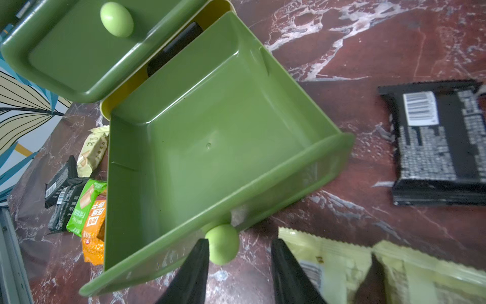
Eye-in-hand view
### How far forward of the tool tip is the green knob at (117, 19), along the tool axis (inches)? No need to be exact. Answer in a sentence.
Depth-wise, along the approach, the green knob at (117, 19) lies in front of the fingers by 4 in.

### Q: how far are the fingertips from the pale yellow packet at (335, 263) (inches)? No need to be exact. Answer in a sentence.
The pale yellow packet at (335, 263) is located 2 in from the end effector's fingertips.

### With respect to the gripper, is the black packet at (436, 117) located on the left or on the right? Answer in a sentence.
In this image, the black packet at (436, 117) sits on the gripper's right.

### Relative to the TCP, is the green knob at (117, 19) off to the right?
No.

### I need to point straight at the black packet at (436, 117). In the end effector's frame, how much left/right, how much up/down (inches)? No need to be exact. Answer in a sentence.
To line the gripper up with the black packet at (436, 117) in its own frame, it should move 5 in to the right and 2 in up.

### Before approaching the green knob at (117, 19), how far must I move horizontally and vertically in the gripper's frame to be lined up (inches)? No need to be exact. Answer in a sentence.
The sideways and vertical offset from the gripper's axis to the green knob at (117, 19) is 4 in to the left and 5 in up.

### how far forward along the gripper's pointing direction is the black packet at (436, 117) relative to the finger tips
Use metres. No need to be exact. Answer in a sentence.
Along where the gripper points, the separation between its tips and the black packet at (436, 117) is 0.05 m.

